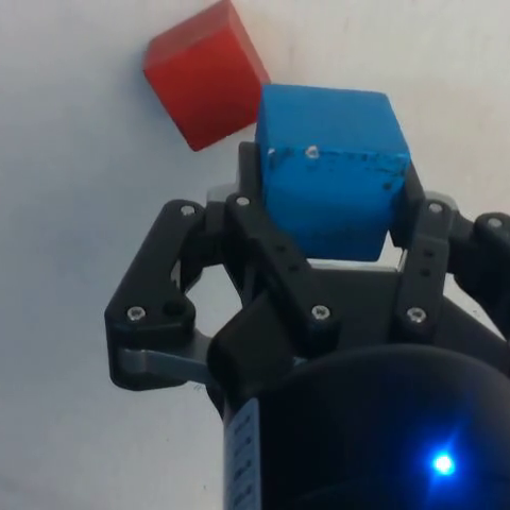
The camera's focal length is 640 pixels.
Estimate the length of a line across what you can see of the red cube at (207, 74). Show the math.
True span: about 6.6 cm
Opposite edges: (179, 23), (237, 129)
Span in the image = sqrt((237 - 179)^2 + (129 - 23)^2) = 121 px
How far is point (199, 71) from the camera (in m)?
0.312
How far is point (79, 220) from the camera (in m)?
0.419
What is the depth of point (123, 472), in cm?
56.8
